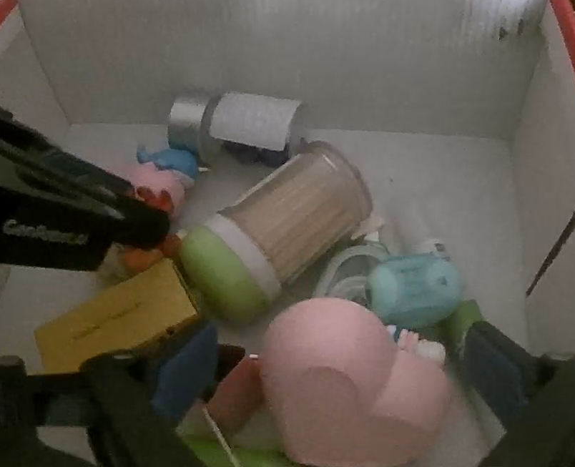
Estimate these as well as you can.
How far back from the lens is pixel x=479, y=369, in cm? Depth: 11.4 cm.
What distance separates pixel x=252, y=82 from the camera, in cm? It's roughly 26.7 cm from the lens.
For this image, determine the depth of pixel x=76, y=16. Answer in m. 0.240 m from the camera.
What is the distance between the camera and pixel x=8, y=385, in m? The depth is 0.081 m.
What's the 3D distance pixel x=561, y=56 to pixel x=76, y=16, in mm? Best guess: 230 mm.
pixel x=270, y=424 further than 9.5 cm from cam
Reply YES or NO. YES
